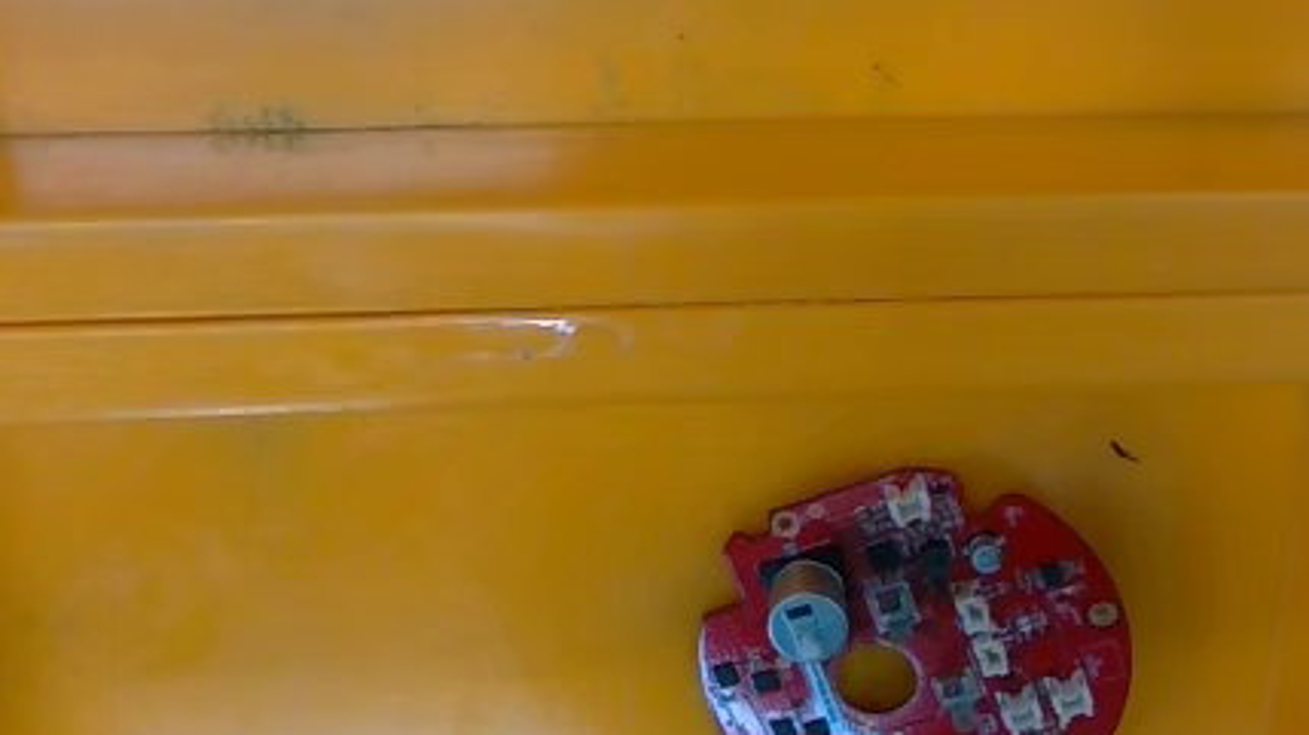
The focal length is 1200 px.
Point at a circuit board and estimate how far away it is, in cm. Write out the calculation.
Position in the image: (1005, 638)
Edges: (702, 683), (1126, 630)
Apparent size = √((1126 - 702)² + (683 - 630)²) = 427 px
Real size ≈ 9.2 cm
Depth = focal length · real size / apparent size = 1200 · 9.2 / 427 = 25.9 cm
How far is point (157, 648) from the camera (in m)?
0.257
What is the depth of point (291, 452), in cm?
24.6
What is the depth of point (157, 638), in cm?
25.7
